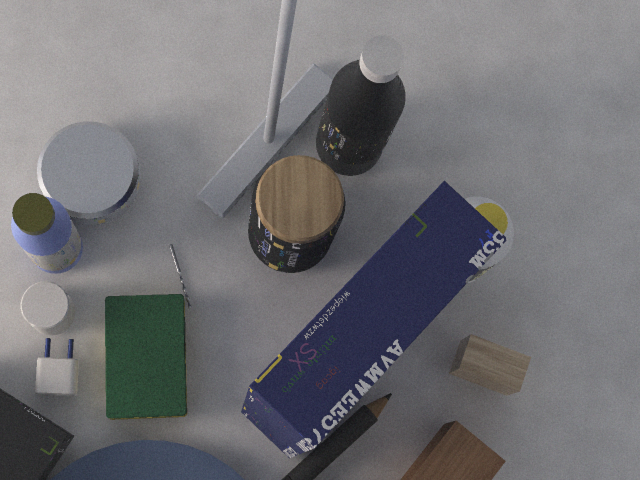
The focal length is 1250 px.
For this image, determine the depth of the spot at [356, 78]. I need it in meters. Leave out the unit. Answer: 0.925
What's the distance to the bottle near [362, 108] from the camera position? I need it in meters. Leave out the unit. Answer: 0.948
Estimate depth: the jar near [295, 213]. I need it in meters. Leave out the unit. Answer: 0.957
